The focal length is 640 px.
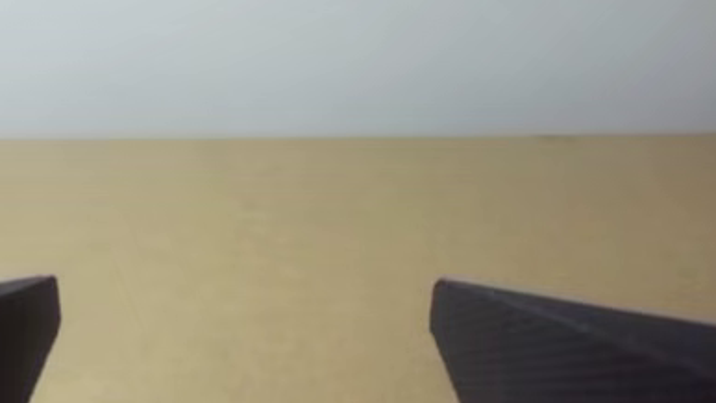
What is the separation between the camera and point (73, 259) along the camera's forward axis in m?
0.340

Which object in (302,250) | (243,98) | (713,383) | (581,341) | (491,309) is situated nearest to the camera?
(713,383)

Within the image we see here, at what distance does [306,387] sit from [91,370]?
3.79 inches

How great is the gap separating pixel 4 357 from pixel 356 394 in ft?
0.692

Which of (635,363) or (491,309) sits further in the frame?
(491,309)

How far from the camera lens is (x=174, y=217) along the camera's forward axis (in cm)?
39.8

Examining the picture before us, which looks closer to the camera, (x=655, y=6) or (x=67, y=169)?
(x=67, y=169)

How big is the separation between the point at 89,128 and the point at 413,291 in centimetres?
44.7

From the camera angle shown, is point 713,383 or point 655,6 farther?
point 655,6

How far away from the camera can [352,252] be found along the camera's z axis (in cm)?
38.2

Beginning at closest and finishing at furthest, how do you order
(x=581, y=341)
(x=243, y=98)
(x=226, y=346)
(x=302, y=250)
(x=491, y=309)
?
(x=581, y=341) → (x=491, y=309) → (x=226, y=346) → (x=302, y=250) → (x=243, y=98)

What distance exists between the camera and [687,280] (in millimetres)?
381

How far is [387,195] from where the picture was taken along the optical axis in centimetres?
45.8

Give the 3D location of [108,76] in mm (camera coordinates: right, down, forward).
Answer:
(-259, -129, 621)

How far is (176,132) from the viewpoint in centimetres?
65.8

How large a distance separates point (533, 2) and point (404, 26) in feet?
0.514

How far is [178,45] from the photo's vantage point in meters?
0.622

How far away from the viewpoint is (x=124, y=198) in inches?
16.29

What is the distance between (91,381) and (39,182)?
217 millimetres

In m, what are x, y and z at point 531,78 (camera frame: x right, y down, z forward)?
(0.206, -0.138, 0.720)

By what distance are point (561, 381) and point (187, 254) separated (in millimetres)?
311

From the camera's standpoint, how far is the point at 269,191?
44.7 centimetres

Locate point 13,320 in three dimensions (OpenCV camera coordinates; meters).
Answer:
(-0.049, 0.019, 0.082)
